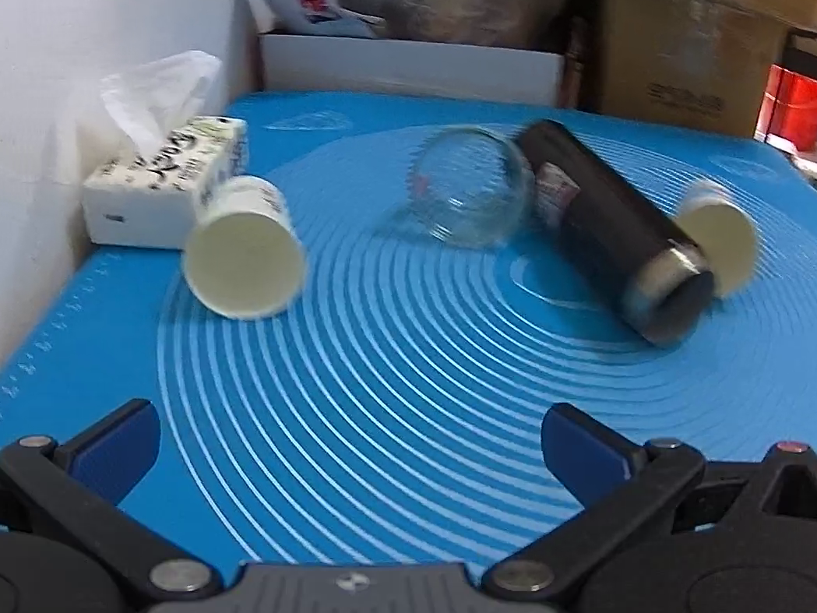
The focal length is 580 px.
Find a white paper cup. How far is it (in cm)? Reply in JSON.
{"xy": [244, 247], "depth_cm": 31.8}
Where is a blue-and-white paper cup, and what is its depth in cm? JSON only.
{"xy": [719, 235], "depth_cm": 32.5}
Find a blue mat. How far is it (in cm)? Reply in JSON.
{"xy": [392, 383], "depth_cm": 29.7}
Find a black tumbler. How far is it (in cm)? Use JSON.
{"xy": [618, 235], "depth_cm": 31.7}
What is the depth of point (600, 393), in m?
0.28
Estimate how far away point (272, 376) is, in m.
0.30
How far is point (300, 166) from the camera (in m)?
0.51
